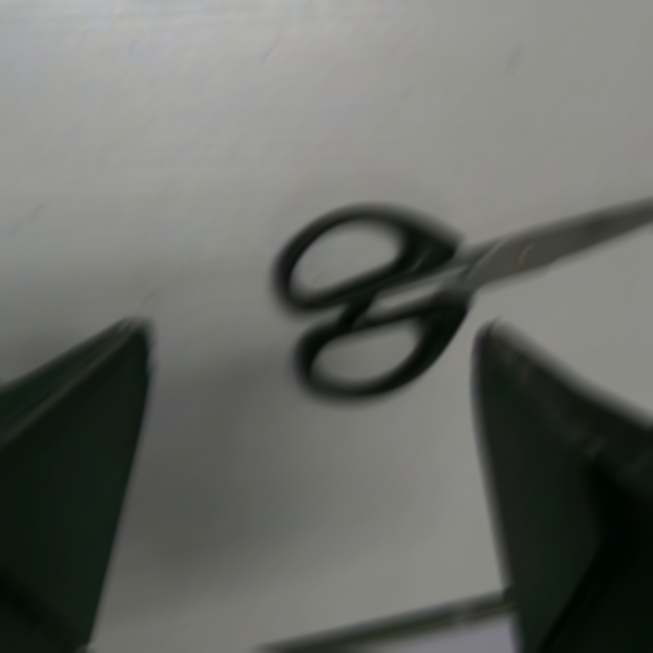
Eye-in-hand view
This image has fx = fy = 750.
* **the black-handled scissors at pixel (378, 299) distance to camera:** 24.9 cm
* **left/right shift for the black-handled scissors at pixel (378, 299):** 1.9 cm to the right
